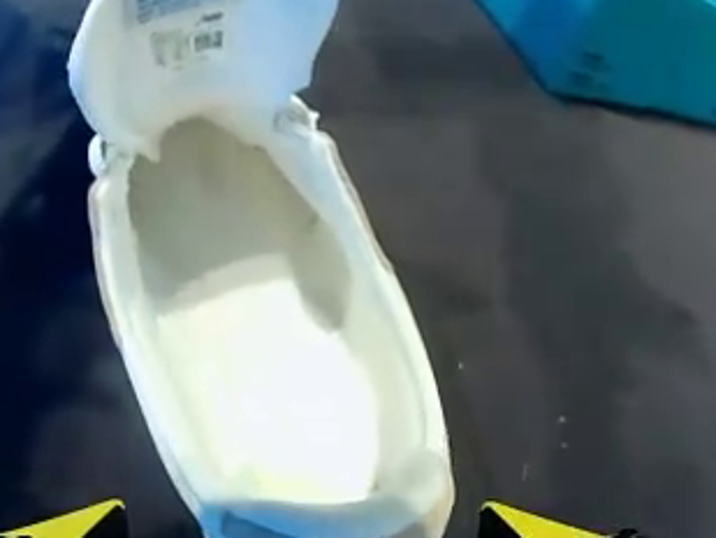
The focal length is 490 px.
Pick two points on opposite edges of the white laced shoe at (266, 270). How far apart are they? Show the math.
Real size ≈ 8.2 cm
Endpoints: (106, 310), (378, 243)
Size in the image = √((378 − 106)² + (310 − 243)²) = 280 px
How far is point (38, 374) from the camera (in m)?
0.215
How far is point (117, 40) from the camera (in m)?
0.101
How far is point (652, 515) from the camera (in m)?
0.200
